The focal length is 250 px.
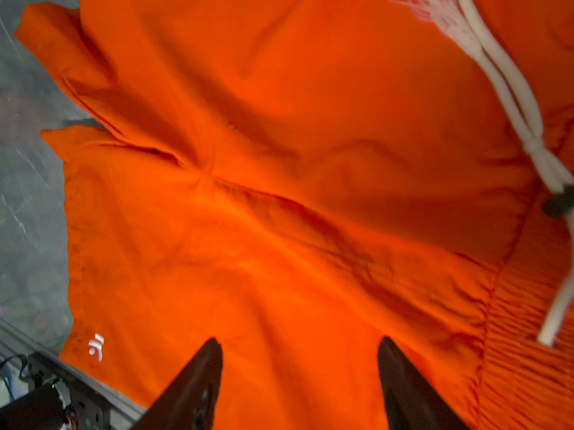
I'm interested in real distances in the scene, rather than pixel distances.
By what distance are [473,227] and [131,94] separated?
0.299m

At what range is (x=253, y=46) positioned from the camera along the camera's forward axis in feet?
0.604

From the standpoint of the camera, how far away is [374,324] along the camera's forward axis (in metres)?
0.156

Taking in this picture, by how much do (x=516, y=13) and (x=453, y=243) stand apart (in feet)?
0.376

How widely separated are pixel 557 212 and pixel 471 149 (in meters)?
0.046

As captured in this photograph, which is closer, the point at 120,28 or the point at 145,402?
the point at 120,28

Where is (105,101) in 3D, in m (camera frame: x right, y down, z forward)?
(-0.169, -0.100, 0.235)

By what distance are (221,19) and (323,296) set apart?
216 millimetres

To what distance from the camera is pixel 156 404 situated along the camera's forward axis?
2.56 inches

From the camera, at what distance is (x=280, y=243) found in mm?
179

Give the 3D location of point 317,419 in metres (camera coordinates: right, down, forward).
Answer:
(0.024, 0.145, 0.188)

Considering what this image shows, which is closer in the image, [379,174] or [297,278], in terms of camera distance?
[379,174]

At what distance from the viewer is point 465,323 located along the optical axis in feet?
0.446

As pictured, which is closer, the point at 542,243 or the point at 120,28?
the point at 542,243

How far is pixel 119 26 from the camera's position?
0.773ft

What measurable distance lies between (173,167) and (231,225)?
78 mm

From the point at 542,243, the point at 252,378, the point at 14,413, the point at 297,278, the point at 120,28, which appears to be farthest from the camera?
the point at 14,413

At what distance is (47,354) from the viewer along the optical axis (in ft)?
1.339

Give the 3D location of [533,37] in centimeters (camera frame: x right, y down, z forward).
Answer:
(12.3, -8.3, 11.5)

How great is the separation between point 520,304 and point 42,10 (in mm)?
440

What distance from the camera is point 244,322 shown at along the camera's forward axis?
210 mm

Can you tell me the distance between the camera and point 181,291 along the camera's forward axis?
24.4cm

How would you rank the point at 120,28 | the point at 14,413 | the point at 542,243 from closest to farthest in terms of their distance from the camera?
the point at 542,243 → the point at 120,28 → the point at 14,413
